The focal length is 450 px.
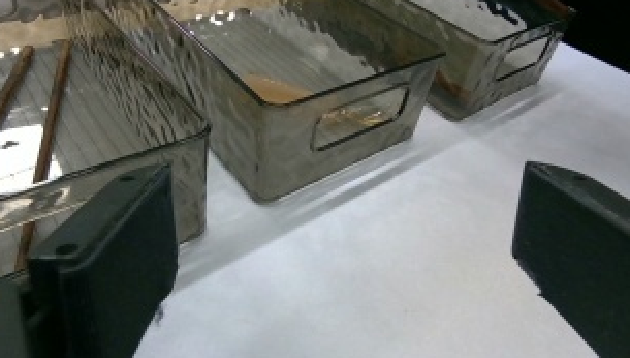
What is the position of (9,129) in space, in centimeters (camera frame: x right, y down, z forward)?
(-20.8, -3.4, 30.0)

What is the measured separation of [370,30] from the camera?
0.356m

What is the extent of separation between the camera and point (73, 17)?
350mm

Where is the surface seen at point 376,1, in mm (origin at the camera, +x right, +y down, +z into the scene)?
(56, -161, 398)

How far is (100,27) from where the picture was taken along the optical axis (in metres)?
0.301

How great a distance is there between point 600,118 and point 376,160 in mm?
250

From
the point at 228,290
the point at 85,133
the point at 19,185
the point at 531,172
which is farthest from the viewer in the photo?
the point at 85,133

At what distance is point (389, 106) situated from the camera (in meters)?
0.351

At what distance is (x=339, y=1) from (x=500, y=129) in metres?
0.178

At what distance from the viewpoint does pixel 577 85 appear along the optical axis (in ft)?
1.552

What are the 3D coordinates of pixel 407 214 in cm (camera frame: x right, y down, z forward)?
(6.2, 2.3, 30.0)

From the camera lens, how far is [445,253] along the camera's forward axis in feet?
0.912

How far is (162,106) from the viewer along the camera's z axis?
0.834 ft

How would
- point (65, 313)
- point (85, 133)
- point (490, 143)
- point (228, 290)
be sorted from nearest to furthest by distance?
1. point (65, 313)
2. point (228, 290)
3. point (85, 133)
4. point (490, 143)

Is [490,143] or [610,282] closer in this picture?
[610,282]

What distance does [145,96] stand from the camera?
27.1 cm

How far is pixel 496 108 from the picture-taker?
1.362 feet

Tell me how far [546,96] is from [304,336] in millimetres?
362

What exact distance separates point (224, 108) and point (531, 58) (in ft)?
0.982

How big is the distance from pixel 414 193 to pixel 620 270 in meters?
0.243

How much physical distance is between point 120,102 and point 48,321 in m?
0.283

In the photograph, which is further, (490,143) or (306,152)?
(490,143)

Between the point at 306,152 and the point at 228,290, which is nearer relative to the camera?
the point at 228,290
